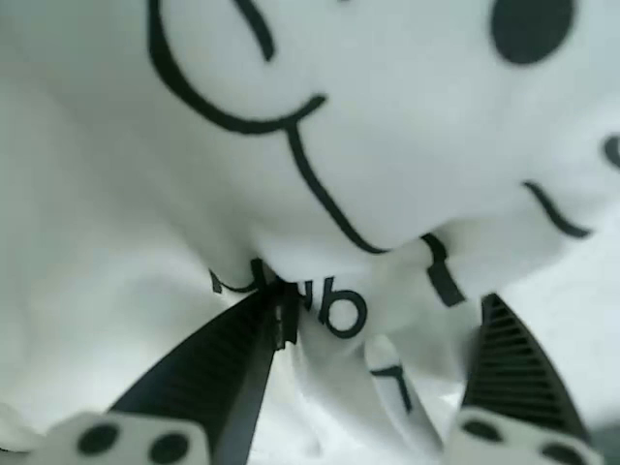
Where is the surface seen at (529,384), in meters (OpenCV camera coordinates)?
(0.042, 0.030, 0.088)

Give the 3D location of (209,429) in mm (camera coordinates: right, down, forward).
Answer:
(-20, 36, 80)

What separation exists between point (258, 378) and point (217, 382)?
17 millimetres

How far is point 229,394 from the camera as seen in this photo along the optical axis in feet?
0.289

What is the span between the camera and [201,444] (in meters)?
0.073

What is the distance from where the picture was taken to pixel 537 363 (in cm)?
9.3

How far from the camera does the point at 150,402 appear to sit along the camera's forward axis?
8.4 cm

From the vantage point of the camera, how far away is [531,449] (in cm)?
7.3

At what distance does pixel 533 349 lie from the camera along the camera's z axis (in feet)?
0.321

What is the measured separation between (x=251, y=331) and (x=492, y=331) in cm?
5.7

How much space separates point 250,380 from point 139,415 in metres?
0.025

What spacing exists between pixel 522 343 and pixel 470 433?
0.034 m

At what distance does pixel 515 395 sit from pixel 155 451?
0.067m

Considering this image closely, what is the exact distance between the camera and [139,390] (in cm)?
8.6

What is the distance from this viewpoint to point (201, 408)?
0.276 ft

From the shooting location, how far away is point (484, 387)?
8.8 cm

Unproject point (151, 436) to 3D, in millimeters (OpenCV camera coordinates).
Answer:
(-28, 34, 73)
